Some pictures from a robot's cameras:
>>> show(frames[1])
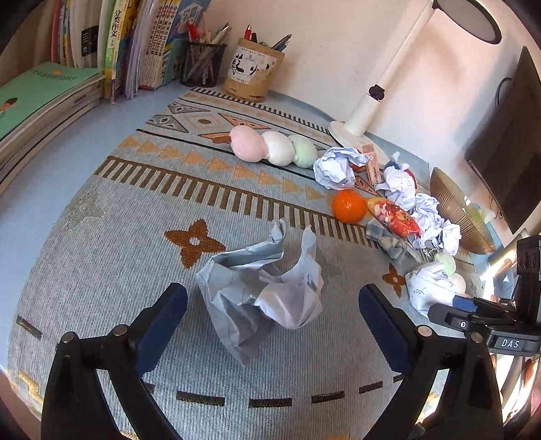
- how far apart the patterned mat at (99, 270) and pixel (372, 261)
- 0.236 metres
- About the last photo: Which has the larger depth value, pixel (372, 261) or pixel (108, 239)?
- pixel (372, 261)
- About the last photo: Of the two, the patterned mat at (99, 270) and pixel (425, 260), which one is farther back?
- pixel (425, 260)
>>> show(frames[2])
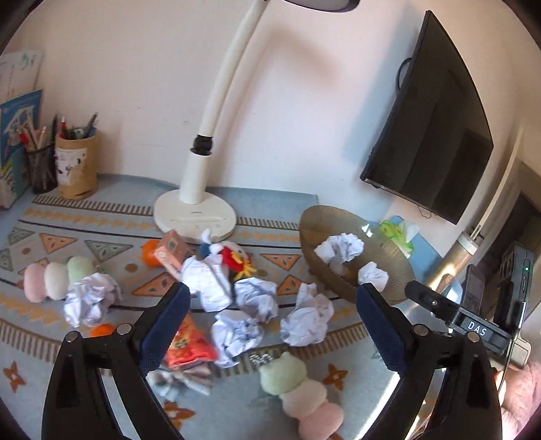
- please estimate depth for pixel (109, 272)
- 0.219 metres
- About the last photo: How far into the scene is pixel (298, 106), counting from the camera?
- 0.418 metres
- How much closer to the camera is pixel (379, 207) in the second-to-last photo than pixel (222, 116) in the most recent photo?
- 0.138 metres
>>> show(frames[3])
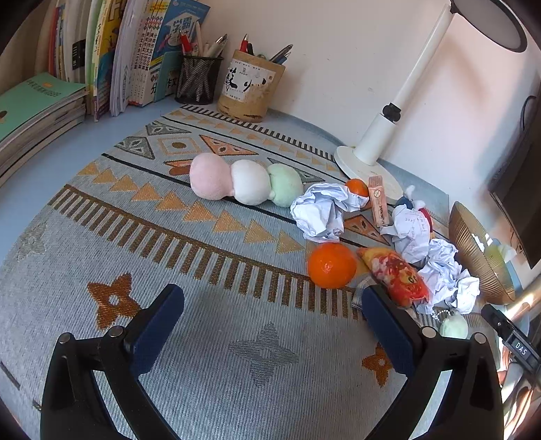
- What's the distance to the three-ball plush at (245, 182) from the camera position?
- 0.185 metres
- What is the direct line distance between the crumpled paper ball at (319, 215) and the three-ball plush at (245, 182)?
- 0.074 metres
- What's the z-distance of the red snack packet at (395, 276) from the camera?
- 0.167 metres
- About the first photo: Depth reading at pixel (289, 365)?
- 0.110 metres
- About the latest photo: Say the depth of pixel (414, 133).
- 0.382 metres
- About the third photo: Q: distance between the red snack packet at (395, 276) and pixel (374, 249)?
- 0.039 metres
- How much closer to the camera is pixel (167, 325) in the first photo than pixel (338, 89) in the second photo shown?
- 0.334 metres
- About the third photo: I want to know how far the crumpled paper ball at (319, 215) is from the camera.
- 0.145 metres
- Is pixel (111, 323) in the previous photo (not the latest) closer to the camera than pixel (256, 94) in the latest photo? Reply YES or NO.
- YES
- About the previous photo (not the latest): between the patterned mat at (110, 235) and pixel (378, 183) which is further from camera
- pixel (378, 183)
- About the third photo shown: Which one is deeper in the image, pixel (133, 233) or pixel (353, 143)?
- pixel (353, 143)
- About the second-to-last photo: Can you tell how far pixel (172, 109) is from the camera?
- 0.343 metres
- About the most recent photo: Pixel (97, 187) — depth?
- 0.148 metres
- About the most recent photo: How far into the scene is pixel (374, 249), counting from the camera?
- 0.198 metres
